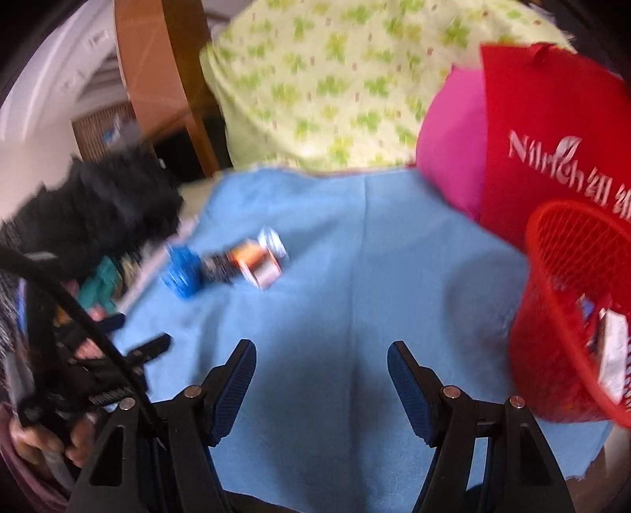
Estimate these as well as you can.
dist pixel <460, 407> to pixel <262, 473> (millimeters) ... 209
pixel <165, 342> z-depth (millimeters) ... 193
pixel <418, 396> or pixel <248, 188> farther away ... pixel <248, 188>
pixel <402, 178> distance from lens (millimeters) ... 617
